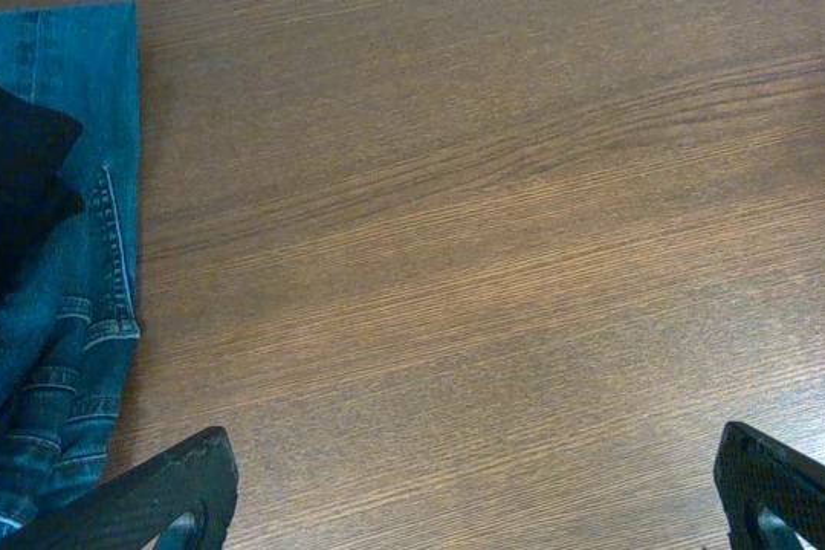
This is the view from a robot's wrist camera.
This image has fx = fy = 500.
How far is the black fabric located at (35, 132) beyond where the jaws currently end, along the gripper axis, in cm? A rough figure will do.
21 cm
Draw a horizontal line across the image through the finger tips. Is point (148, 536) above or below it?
below
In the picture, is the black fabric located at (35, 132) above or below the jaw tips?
above
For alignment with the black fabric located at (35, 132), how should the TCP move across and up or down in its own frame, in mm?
251 mm to the left and 23 mm up
